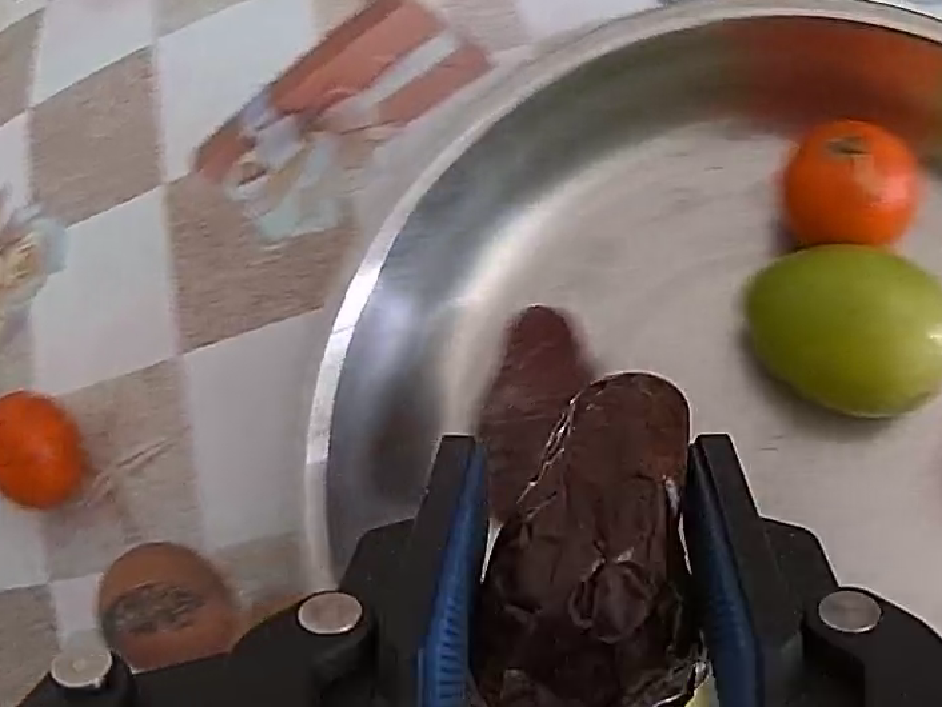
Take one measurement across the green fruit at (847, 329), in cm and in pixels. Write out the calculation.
True size ≈ 3.9 cm
Edges: (813, 399), (887, 250)
Size in pixels = sqrt((887 - 813)^2 + (399 - 250)^2) = 166 px
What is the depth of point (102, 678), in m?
0.061
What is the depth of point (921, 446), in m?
0.193
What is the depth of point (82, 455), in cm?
21.7
